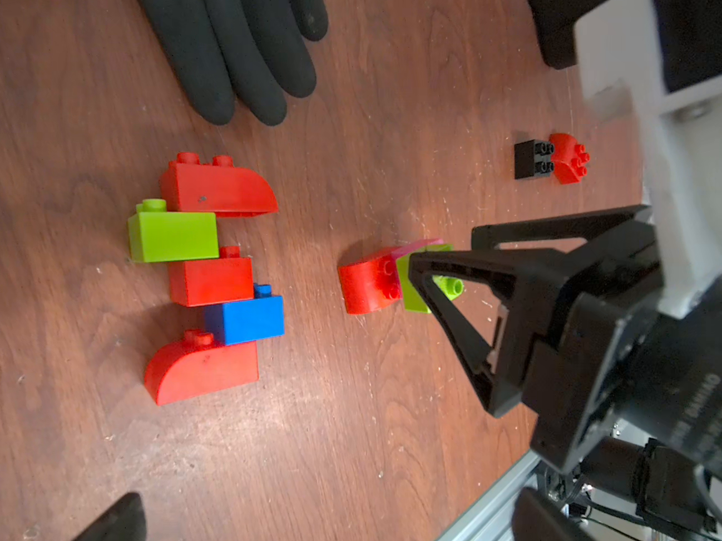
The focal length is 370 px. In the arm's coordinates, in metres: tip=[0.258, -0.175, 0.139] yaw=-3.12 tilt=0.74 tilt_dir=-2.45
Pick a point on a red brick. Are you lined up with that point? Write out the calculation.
Red brick: at (570, 157)
Going straight down, the gripper lands at: (212, 397)
Offset right in the image: about 0.393 m
Offset up in the image: about 0.170 m
Image right, in the arm's axes = (cos(yaw), sin(yaw)) = (cos(-3.12), sin(-3.12)) = (-1.000, -0.022)
Image up, in the arm's axes = (-sin(yaw), cos(yaw)) = (0.022, -1.000)
Move = offset right * image right + offset up * image up = 0.393 * (-1.000, -0.022) + 0.170 * (0.022, -1.000) = (-0.389, -0.179) m
New position = tip + move = (0.258, -0.175) + (-0.389, -0.179) = (-0.131, -0.354) m
Distance to move = sqrt((-0.389)^2 + (-0.179)^2) = 0.428 m
Lined up (within 0.02 m)? 0.428 >= 0.02, so no
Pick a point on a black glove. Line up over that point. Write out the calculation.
Black glove: at (235, 33)
Going straight down, the gripper lands at: (212, 397)
Offset right in the image: about 0.014 m
Offset up in the image: about 0.161 m
Image right, in the arm's axes = (cos(yaw), sin(yaw)) = (cos(-3.12), sin(-3.12)) = (-1.000, -0.022)
Image up, in the arm's axes = (-sin(yaw), cos(yaw)) = (0.022, -1.000)
Move = offset right * image right + offset up * image up = 0.014 * (-1.000, -0.022) + 0.161 * (0.022, -1.000) = (-0.010, -0.161) m
New position = tip + move = (0.258, -0.175) + (-0.010, -0.161) = (0.248, -0.336) m
Distance to move = sqrt((-0.010)^2 + (-0.161)^2) = 0.161 m
Lined up already (within 0.02 m)? 0.161 >= 0.02, so no
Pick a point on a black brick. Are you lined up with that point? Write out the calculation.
Black brick: at (531, 159)
Going straight down, the gripper lands at: (212, 397)
Offset right in the image: about 0.312 m
Offset up in the image: about 0.155 m
Image right, in the arm's axes = (cos(yaw), sin(yaw)) = (cos(-3.12), sin(-3.12)) = (-1.000, -0.022)
Image up, in the arm's axes = (-sin(yaw), cos(yaw)) = (0.022, -1.000)
Move = offset right * image right + offset up * image up = 0.312 * (-1.000, -0.022) + 0.155 * (0.022, -1.000) = (-0.309, -0.162) m
New position = tip + move = (0.258, -0.175) + (-0.309, -0.162) = (-0.051, -0.337) m
Distance to move = sqrt((-0.309)^2 + (-0.162)^2) = 0.349 m
Lined up (within 0.02 m)? 0.349 >= 0.02, so no
